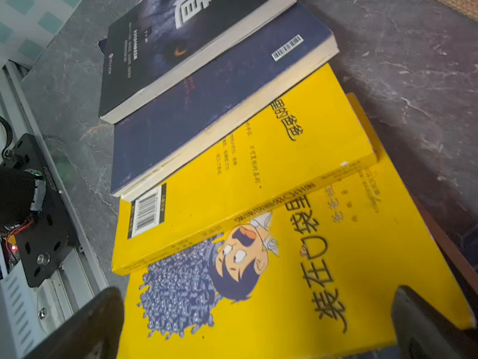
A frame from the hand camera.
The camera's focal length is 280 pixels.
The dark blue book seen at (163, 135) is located 17 cm from the end effector's fingertips.
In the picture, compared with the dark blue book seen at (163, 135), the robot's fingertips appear lower.
